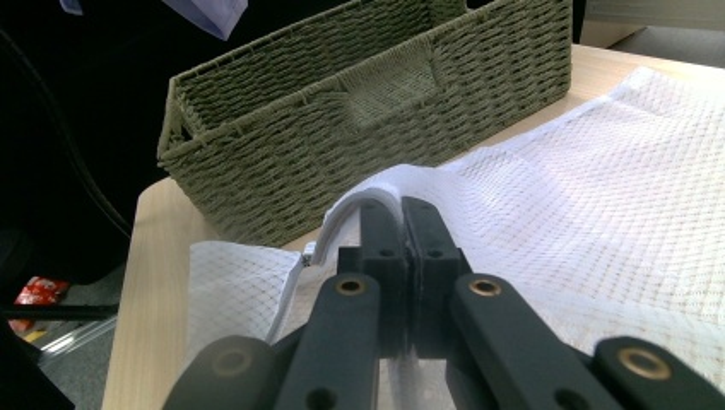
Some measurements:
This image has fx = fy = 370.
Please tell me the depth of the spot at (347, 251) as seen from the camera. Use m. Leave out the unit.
0.090
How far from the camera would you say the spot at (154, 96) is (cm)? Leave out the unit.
100.6
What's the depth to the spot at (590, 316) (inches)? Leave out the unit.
8.3
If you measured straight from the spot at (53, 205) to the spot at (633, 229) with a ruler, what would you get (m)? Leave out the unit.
1.346
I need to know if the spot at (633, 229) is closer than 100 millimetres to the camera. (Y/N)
N
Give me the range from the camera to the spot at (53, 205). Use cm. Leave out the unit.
106.3
